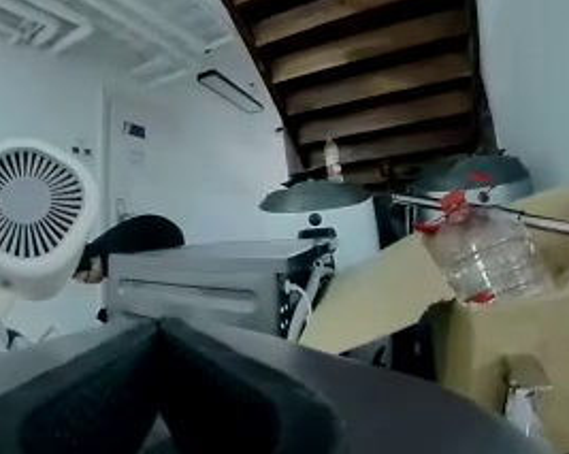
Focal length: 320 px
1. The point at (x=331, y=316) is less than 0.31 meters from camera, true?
no
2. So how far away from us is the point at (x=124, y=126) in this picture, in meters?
2.250 meters
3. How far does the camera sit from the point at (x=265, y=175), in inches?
170.1 inches
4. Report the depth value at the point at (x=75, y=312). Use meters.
1.864 meters
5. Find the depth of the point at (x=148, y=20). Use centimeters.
172.8 centimeters
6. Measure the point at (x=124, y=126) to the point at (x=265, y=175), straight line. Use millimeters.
2307 millimeters
